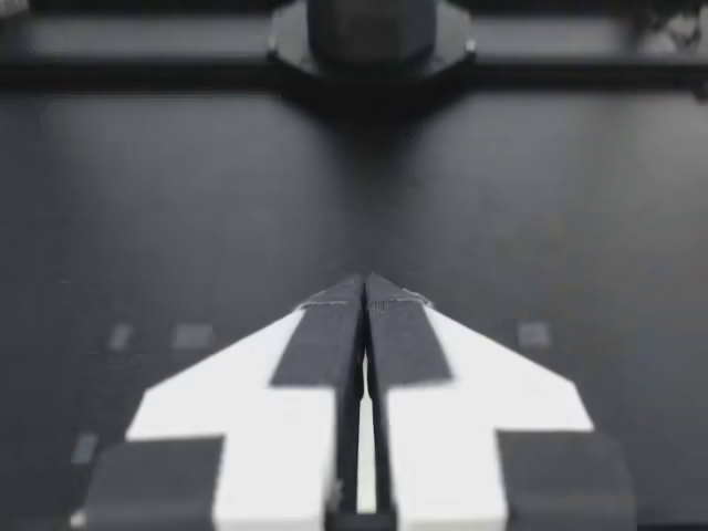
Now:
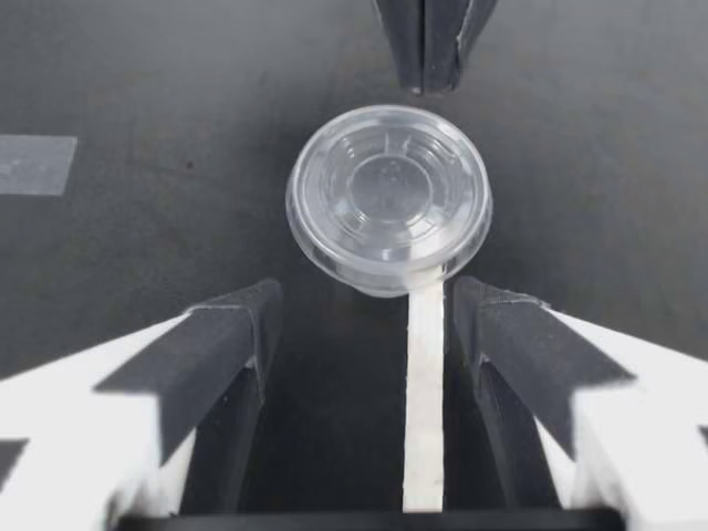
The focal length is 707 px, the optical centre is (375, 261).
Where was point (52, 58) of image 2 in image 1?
[199, 296]
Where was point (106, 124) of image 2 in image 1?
[225, 321]
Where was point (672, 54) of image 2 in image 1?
[475, 280]
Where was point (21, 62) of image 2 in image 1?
[186, 299]
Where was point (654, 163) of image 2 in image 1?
[466, 324]
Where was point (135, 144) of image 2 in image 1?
[238, 328]
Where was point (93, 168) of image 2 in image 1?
[221, 339]
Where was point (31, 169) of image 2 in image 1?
[194, 341]
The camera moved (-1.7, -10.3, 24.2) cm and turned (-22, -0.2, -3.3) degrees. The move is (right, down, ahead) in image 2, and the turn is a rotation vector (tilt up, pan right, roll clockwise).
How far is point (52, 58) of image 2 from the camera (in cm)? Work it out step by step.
Same point in image 1: (199, 296)
Lens distortion: small
With the camera's turn undone = (199, 296) rotated by (22, 0.2, 3.3) degrees = (198, 4)
Parallax in x = 198 − 52 = 146 px
Pixels from centre = 198 − 375 = -177 px
Depth = (focal length × move right − pixels from centre × move ahead) ÷ parallax = (707 × (-1.7) − (-177) × 24.2) ÷ 146 = (-1201.9 − (-4283.4)) ÷ 146 = 3081.5 ÷ 146 = 21.1 cm
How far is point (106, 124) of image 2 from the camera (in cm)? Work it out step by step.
Same point in image 1: (225, 321)
Lens distortion: small
With the camera's turn undone = (225, 321) rotated by (22, 0.2, 3.3) degrees = (226, 34)
Parallax in x = 226 − 106 = 120 px
Pixels from centre = 226 − 375 = -149 px
Depth = (focal length × move right − pixels from centre × move ahead) ÷ parallax = (707 × (-1.7) − (-149) × 24.2) ÷ 120 = (-1201.9 − (-3605.8)) ÷ 120 = 2403.9 ÷ 120 = 20.0 cm
